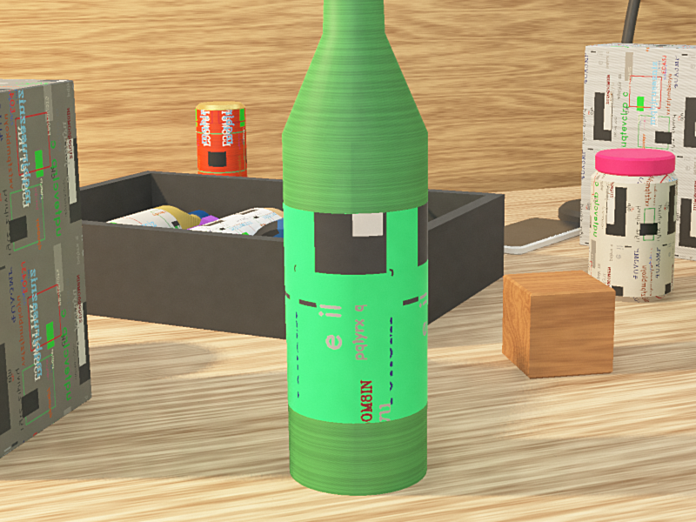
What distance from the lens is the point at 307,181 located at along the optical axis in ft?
2.106

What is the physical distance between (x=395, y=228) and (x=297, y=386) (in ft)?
0.334

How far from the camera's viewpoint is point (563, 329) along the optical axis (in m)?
0.854

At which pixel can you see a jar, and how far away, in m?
[633,223], 1.035 m

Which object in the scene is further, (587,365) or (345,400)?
(587,365)

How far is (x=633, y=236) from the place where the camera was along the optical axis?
3.404 feet

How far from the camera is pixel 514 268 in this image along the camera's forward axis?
3.877 ft

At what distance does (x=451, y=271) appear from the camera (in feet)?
3.378

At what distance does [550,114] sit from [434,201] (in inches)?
20.94

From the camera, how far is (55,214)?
0.771 metres

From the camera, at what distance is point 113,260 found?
1013mm

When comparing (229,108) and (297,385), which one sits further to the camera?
(229,108)

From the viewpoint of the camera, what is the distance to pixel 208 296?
98.1 cm

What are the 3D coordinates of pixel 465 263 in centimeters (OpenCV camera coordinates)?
(9.7, 0.2, 105.7)

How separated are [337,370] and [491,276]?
0.484 meters

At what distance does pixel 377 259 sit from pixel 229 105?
0.736 metres

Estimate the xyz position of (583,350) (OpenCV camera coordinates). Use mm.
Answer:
(158, 60, 860)

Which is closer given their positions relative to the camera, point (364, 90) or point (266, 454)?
point (364, 90)
